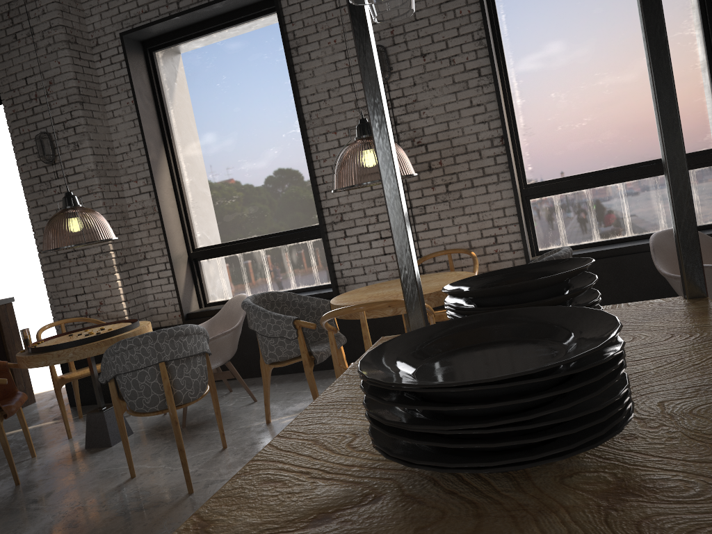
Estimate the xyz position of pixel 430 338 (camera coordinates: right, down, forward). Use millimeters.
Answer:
(101, 114, 838)

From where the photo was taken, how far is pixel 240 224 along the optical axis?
19.5 ft

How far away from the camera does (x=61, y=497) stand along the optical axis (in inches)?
145

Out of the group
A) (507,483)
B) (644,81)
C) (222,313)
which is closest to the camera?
(507,483)

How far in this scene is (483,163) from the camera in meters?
4.85

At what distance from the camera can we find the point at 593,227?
4.94 m

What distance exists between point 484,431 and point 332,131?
188 inches

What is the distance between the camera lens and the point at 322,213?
5300 millimetres

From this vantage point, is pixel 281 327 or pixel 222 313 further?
pixel 222 313

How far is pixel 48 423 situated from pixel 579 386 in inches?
234

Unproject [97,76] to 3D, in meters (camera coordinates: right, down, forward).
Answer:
(-2.46, -1.70, 5.87)

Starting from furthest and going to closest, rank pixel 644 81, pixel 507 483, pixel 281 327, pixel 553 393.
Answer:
1. pixel 644 81
2. pixel 281 327
3. pixel 507 483
4. pixel 553 393

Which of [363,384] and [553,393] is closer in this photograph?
[553,393]

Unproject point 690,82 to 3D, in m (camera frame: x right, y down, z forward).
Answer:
(2.50, -1.28, 4.59)

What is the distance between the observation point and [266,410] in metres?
4.30

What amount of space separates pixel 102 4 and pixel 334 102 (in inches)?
98.4

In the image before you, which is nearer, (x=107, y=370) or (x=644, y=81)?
(x=107, y=370)

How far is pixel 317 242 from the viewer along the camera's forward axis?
5703 millimetres

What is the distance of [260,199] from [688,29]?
12.4ft

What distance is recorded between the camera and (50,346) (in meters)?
4.18

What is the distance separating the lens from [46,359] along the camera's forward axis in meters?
4.12

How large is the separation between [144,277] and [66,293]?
0.74 meters

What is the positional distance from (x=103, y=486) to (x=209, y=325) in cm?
179
